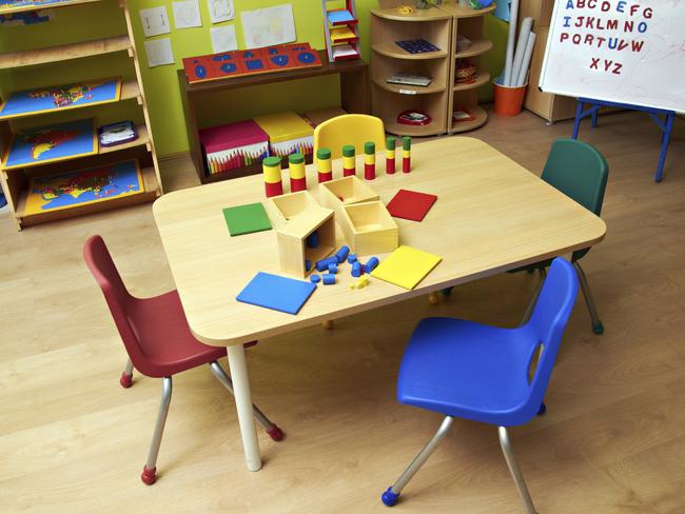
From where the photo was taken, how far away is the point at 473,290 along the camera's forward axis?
114 inches

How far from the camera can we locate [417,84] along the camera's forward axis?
4.20 metres

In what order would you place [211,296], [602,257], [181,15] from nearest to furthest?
1. [211,296]
2. [602,257]
3. [181,15]

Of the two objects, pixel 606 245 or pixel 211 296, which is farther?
pixel 606 245

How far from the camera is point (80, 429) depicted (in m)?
2.26

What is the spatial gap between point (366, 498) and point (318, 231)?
0.84 meters

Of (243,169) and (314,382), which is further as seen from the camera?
(243,169)

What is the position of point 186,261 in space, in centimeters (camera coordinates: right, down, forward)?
(-47, 1, 192)

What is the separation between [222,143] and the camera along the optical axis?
12.5 feet

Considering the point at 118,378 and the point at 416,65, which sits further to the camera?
the point at 416,65

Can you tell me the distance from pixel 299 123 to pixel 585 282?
2123 mm

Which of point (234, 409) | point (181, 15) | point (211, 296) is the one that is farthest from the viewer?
point (181, 15)

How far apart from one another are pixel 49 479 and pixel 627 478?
1855 millimetres

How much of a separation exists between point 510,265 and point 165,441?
1298mm

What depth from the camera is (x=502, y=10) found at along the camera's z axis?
4.49m

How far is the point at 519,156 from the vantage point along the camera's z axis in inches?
159

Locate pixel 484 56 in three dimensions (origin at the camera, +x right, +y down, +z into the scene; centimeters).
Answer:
(104, -147, 470)

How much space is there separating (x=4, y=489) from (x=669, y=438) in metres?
2.19

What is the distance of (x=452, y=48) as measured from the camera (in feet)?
13.3

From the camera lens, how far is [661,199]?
3539 millimetres

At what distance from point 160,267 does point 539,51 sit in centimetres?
300

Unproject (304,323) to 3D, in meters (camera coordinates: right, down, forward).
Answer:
(-0.10, 0.18, 1.68)

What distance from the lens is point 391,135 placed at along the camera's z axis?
14.3 ft
